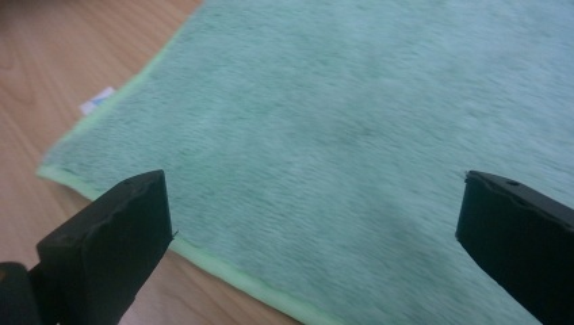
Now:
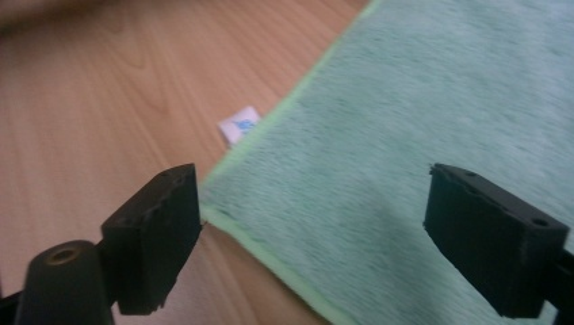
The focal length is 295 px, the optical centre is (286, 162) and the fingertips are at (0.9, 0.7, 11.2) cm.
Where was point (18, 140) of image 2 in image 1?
out of view
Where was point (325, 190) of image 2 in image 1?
[166, 142]
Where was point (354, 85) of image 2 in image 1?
[196, 55]
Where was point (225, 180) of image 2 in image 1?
[70, 144]
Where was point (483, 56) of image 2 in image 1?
[306, 17]
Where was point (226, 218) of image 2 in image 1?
[69, 174]
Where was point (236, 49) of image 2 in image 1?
[99, 41]
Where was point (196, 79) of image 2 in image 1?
[62, 71]
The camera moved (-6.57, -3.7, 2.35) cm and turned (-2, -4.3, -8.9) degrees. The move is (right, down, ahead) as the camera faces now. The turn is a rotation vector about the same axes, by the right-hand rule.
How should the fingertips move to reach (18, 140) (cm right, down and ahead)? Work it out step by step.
In image 1: out of view, so can't triangulate
Depth: about 16.3 cm
Right of the camera: about -15.0 cm
Down from the camera: about -1.2 cm
Offset = (right, down, depth) - fingertips = (-15.0, -1.2, 16.3) - (0.9, 0.7, 11.2) = (-15.9, -1.9, 5.1) cm
Between the fingers? no
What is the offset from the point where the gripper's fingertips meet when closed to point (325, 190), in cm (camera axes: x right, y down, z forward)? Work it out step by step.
In image 1: (166, 142)
Lens distortion: small
With the camera's turn undone = (166, 142) rotated by (2, 4.3, 8.9) degrees = (196, 116)
Disparity in x = 196 - 325 = -129 px
Pixels from centre = 196 - 286 = -90 px
Depth = (focal length * move right - pixels from centre * move ahead) / disparity = (295 * (-6.57) - (-90) * 2.35) / (-129) = (-1938.15 - (-211.5)) / (-129) = -1726.65 / (-129) = 13.4 cm
Right of the camera = (x - centre x) * depth / focal length = (325 - 286) * 13.4 / 295 = 1.8 cm
Down from the camera = (y - centre y) * depth / focal length = (190 - 162) * 13.4 / 295 = 1.3 cm
Offset = (right, down, depth) - fingertips = (1.8, 1.3, 13.4) - (0.9, 0.7, 11.2) = (0.9, 0.6, 2.2) cm
Between the fingers? no
